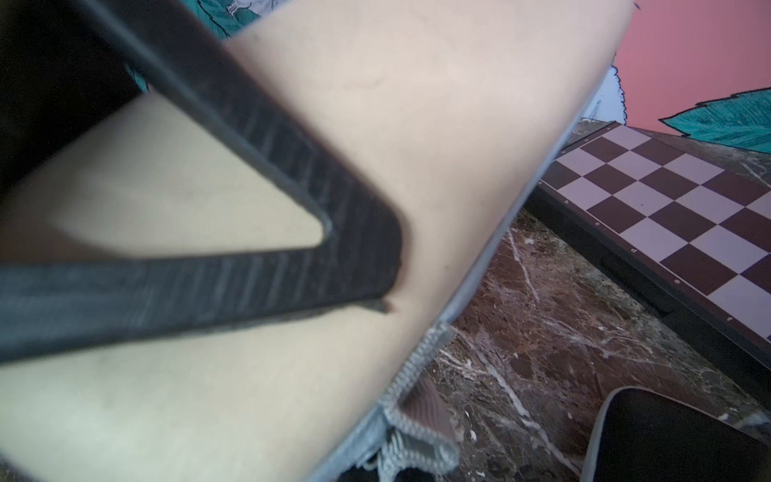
I need the approach-axis distance from the fingertips to the black sleeve seen at (675, 442). [cm] Just the number.
2.1
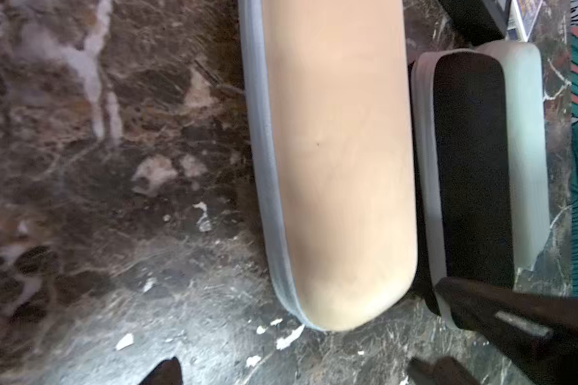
I need the approach-axis distance from the fingertips to the beige sleeve seen at (334, 119). [cm] Just the number.
6.2
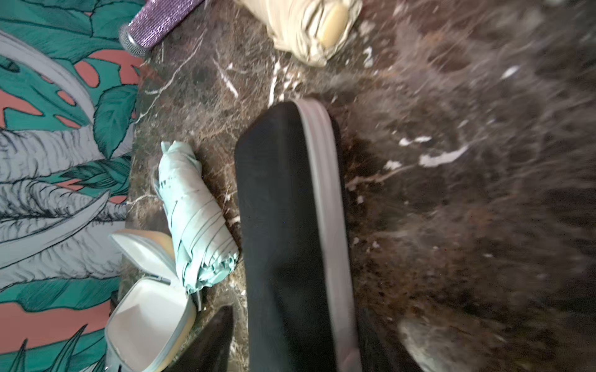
I need the approach-axis distance from the fingertips to the black sleeve seen at (283, 225). [cm] Just the number.
2.5
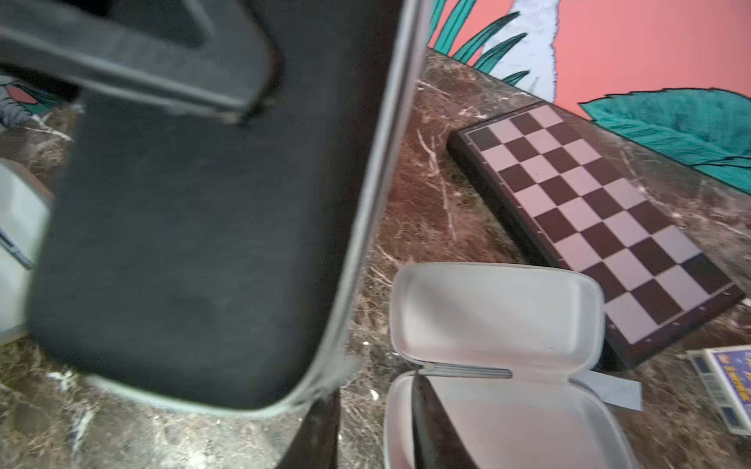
I need the approach-axis distance from the fingertips to the open sleeve seen at (495, 312). [cm] Just the number.
11.7
